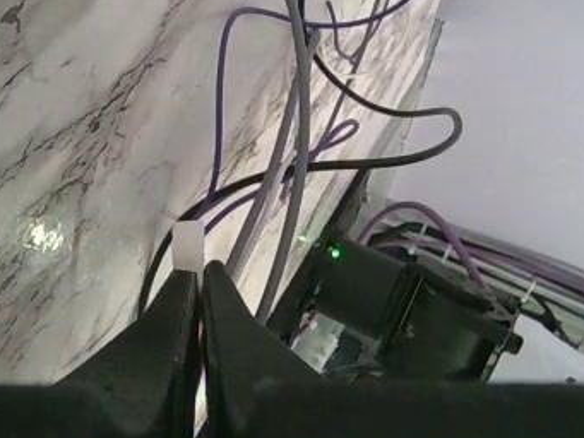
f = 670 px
- Of the two, pixel [550, 77] and pixel [362, 329], which is closest to the camera? Reply in plain English.
- Pretty sure it's pixel [362, 329].
- how far away is pixel [545, 89] from the camera in this shot
A rough figure will do. Reply in plain English.
- It's roughly 70cm from the lens.
- What distance separates pixel [468, 132] from the camera? A rough figure will do. Reply in plain English.
- 77cm or so.
- Can you see whether pixel [497, 409] or pixel [485, 252] is farther from the camera? Reply in plain English.
- pixel [485, 252]
